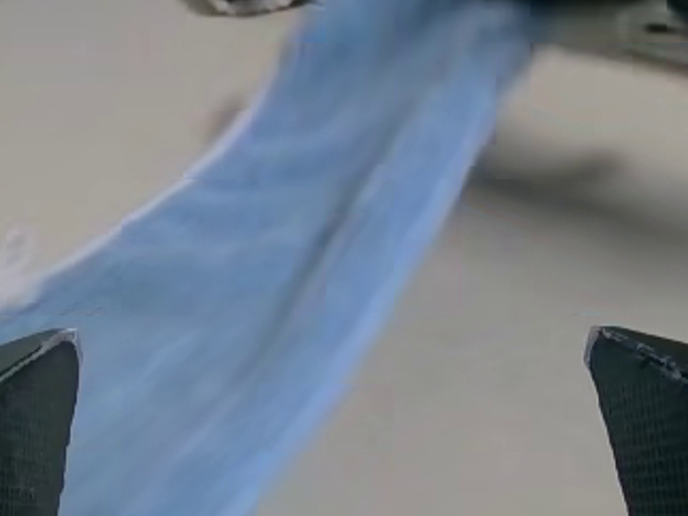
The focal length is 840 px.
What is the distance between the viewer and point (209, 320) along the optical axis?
240mm

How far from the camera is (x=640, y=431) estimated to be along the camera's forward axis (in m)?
0.094

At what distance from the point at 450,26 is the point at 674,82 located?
0.204 m

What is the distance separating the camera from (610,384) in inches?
3.99

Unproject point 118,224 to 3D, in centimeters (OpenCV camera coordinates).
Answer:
(-7.8, -1.1, 28.6)

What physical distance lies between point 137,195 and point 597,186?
0.577 feet

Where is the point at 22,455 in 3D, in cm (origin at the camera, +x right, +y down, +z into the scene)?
(-3.2, 1.9, 7.9)

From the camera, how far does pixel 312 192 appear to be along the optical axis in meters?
0.298

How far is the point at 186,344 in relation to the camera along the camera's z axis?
0.230 meters

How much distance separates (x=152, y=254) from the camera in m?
0.264

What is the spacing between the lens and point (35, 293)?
248 millimetres

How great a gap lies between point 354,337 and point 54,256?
0.343ft

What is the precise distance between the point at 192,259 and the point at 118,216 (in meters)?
0.049

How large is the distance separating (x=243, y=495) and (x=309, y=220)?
0.118 m

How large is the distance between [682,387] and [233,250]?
7.80 inches

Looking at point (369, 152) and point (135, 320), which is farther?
point (369, 152)

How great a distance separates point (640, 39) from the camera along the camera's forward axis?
49.3cm

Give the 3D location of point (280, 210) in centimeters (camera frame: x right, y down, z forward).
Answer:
(-2.3, -1.6, 29.0)

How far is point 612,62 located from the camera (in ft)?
1.595
